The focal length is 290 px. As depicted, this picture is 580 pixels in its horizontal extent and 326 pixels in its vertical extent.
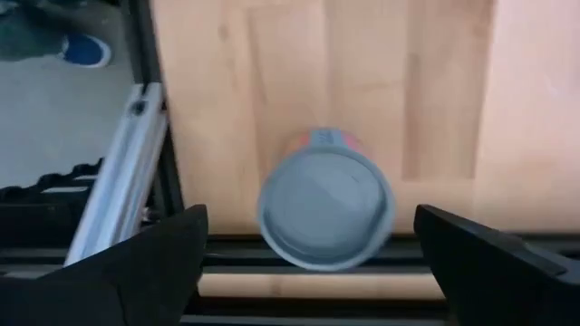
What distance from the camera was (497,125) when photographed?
0.177m

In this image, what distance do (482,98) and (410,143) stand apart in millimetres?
48

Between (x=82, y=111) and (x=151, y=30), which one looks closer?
(x=151, y=30)

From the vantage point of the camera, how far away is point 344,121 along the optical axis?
0.603ft

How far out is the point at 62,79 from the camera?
875 millimetres

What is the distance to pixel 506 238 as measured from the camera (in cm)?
7.6

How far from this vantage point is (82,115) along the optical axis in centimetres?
90.1

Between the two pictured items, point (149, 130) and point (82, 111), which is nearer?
point (149, 130)

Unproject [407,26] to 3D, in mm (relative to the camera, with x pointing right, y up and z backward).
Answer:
(69, 79, -167)

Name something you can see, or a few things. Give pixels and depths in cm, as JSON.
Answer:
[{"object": "upright can", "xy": [326, 210], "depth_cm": 15.4}]

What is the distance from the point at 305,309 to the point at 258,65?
17.3 cm

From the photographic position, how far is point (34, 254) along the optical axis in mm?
203

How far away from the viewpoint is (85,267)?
6.1cm

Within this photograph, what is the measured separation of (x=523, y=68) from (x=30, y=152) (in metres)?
1.246

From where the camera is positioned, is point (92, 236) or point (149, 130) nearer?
point (92, 236)

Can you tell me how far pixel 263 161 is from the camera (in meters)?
0.195

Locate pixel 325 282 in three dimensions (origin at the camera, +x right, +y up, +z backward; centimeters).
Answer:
(2.9, -8.5, -21.3)

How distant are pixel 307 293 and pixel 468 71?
0.181 meters
